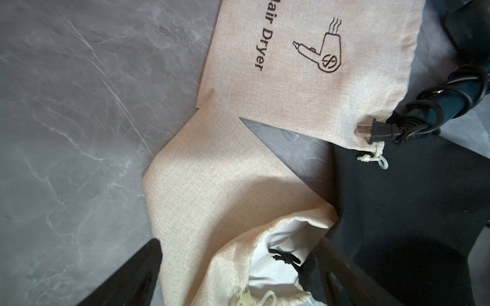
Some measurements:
how far to the beige bag at pixel column 308, row 63 from the fingertips
Use cm. -> approximately 21.6 centimetres
